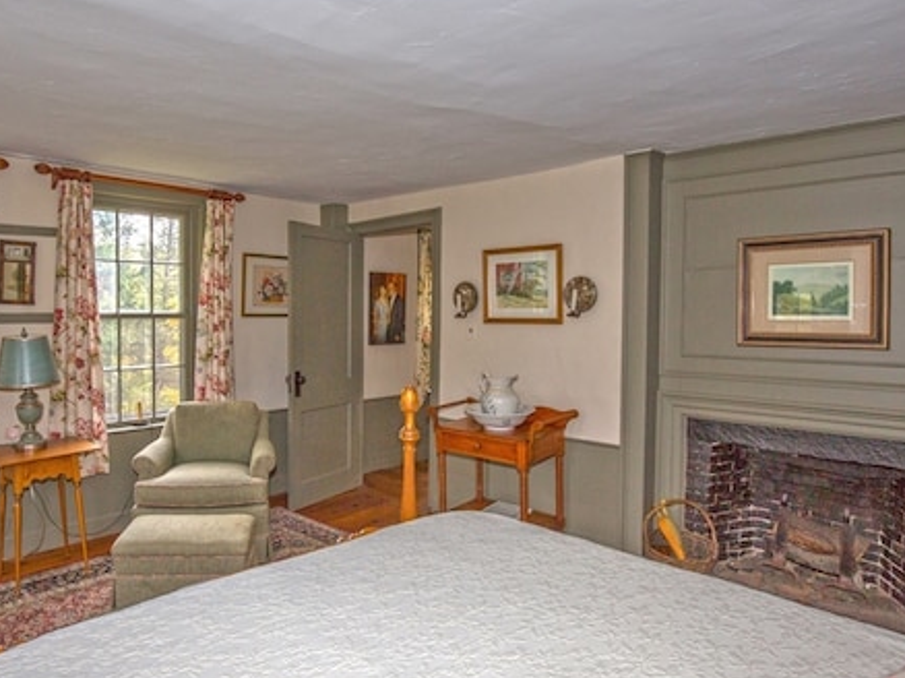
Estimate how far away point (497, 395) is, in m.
3.81
